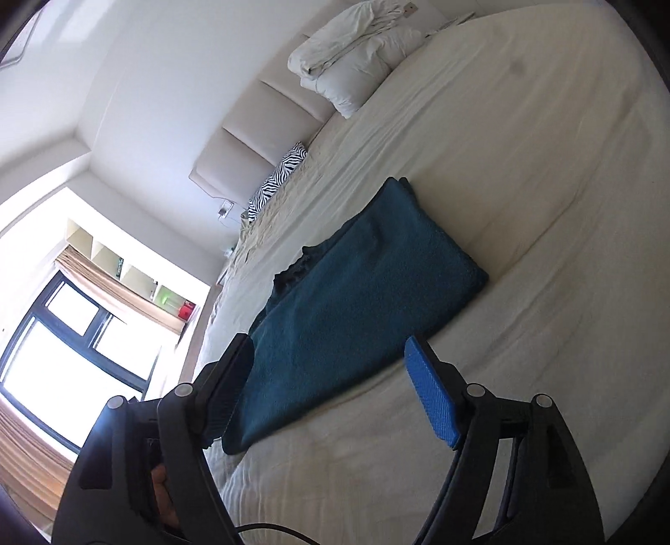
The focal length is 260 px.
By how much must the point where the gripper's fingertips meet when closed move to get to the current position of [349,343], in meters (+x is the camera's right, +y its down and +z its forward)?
(0.020, 0.040, 0.132)

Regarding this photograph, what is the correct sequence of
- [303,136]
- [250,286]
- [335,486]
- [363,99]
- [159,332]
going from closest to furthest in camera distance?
[335,486], [250,286], [363,99], [303,136], [159,332]

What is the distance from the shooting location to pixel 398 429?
0.160m

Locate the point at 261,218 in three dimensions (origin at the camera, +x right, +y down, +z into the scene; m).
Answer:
(-0.395, -0.298, 1.448)

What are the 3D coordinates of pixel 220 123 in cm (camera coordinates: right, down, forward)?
(-87.8, -117.1, 170.2)

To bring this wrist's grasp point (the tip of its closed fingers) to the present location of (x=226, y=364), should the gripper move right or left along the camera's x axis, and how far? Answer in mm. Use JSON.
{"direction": "left", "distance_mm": 38}

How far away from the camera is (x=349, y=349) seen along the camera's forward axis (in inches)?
10.09

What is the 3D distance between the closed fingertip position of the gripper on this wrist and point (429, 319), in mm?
104

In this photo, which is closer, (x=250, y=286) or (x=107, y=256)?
(x=250, y=286)

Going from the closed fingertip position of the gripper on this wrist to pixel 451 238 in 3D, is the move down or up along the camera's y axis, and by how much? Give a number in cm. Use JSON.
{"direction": "up", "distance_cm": 6.6}

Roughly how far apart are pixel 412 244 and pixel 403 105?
0.515m

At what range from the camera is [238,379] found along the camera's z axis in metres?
0.085

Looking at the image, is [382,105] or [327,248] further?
[382,105]

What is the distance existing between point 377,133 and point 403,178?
1.067 ft

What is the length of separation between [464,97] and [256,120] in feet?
5.533

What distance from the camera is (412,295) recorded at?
0.747 ft

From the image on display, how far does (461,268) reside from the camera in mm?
193

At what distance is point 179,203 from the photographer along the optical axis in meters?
2.094

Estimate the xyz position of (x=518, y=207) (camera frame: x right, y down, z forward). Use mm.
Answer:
(162, -53, 175)

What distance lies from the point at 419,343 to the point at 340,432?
152mm

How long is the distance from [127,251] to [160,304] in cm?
72.9

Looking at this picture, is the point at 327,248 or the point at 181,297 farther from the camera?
the point at 181,297

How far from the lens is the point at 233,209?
215.8cm

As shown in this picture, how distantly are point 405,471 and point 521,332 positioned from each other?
0.121 metres

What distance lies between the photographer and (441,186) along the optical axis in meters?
0.279

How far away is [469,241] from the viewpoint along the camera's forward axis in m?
0.205

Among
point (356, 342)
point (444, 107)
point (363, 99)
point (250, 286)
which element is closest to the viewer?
point (356, 342)
